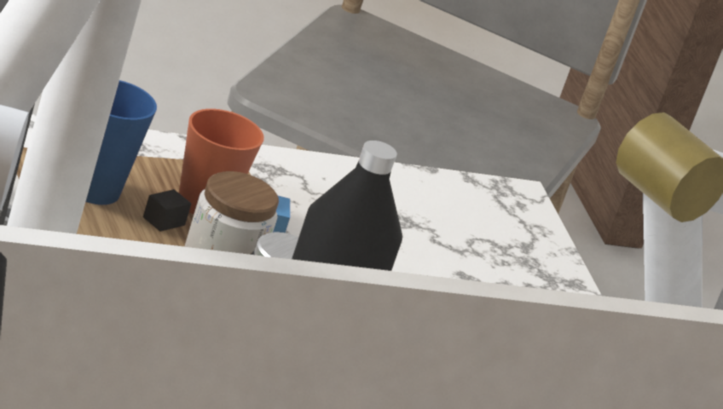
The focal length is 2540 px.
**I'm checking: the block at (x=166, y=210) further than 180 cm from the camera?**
Yes

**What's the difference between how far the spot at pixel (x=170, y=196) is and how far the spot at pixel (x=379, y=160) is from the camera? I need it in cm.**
41

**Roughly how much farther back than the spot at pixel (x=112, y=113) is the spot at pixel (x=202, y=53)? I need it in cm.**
187

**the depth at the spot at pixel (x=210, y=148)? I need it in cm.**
259

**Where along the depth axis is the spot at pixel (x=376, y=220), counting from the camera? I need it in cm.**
221

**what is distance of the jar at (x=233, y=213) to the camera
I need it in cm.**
249

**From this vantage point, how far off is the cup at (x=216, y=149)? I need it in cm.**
259

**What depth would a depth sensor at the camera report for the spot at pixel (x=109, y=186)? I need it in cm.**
260

